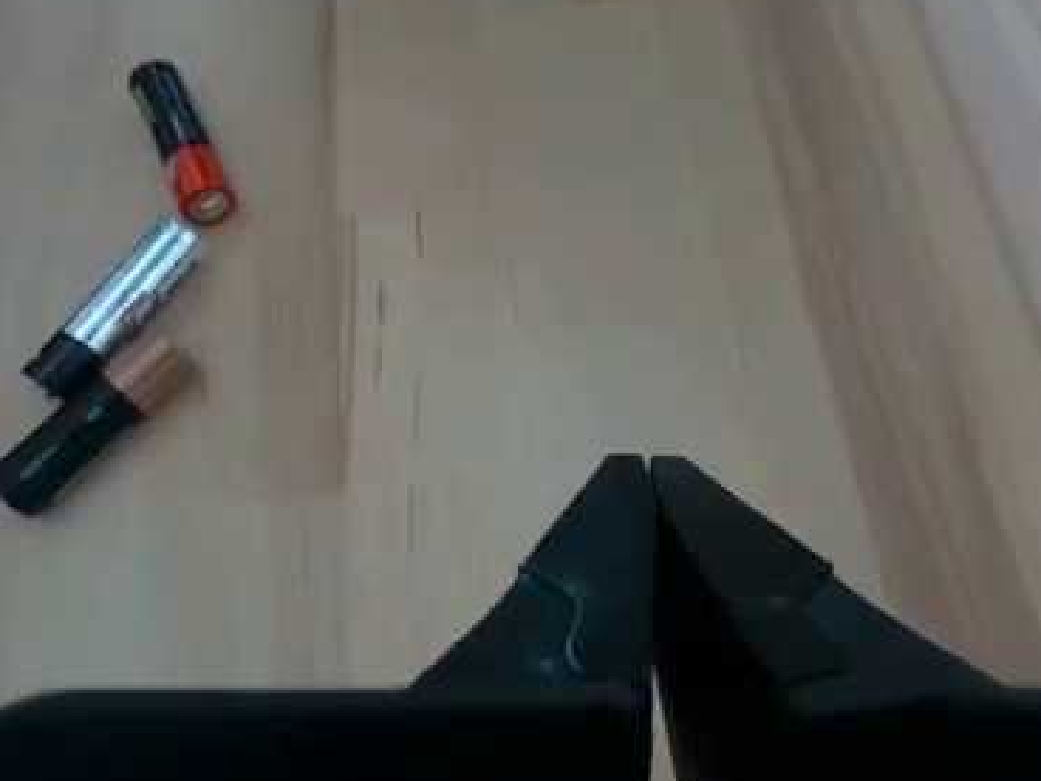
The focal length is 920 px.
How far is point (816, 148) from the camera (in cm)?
23.7
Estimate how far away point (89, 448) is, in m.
0.20
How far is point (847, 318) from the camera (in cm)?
21.5
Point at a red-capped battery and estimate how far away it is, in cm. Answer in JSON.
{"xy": [205, 191], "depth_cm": 22.7}
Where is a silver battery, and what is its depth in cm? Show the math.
Position in the image: (140, 284)
Endpoints: (46, 389), (191, 231)
Span in the image = sqrt((191 - 46)^2 + (389 - 231)^2) = 214 px
Actual span ≈ 4.9 cm
Distance from the camera = focal length * actual span / span in the image = 920 * 4.9 / 214 = 21.1 cm
